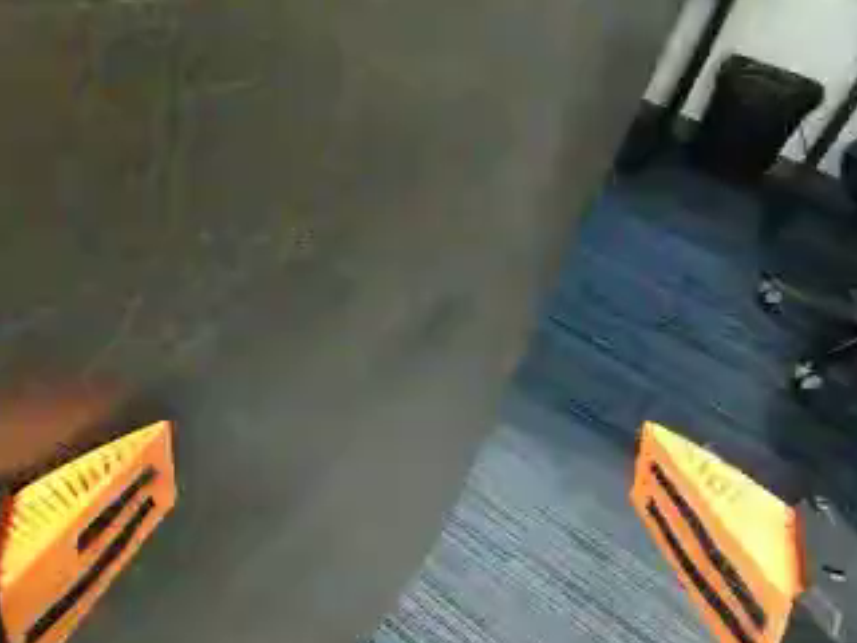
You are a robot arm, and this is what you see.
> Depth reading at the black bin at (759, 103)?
The depth is 2.37 metres.
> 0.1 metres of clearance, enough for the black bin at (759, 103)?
Nope
